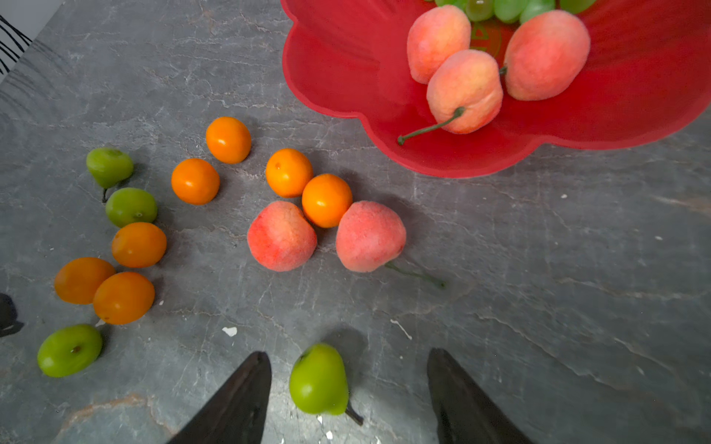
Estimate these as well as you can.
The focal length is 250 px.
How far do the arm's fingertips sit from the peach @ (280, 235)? Approximately 0.076 meters.
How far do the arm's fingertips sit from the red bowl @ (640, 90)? Approximately 0.177 meters.
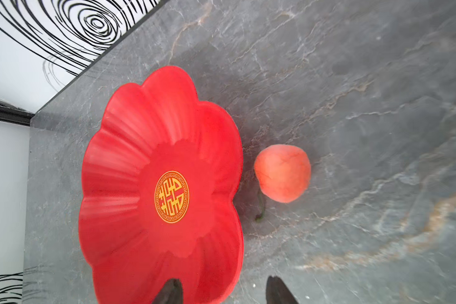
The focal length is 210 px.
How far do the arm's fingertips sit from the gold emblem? Approximately 0.179 meters.
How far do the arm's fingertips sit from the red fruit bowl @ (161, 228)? Approximately 0.189 meters.
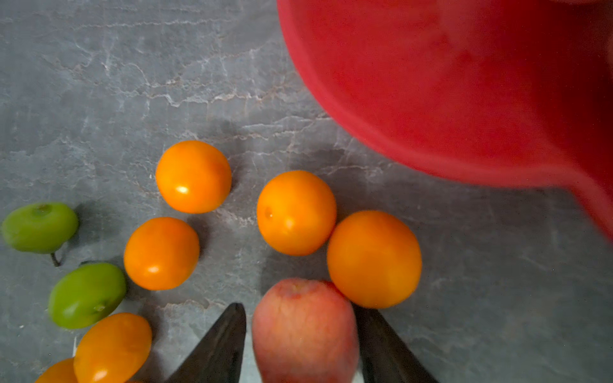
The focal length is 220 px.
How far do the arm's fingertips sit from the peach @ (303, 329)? Approximately 0.025 meters.
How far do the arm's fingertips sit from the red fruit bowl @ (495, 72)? Approximately 0.118 meters.
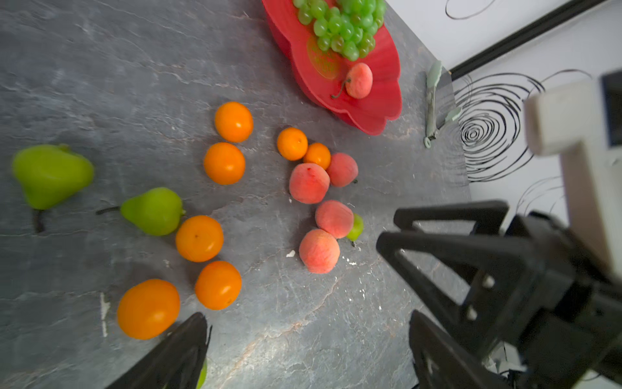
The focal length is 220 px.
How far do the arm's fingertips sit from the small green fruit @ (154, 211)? Approximately 0.117 meters.
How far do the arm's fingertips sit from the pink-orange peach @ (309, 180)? Approximately 0.141 meters.
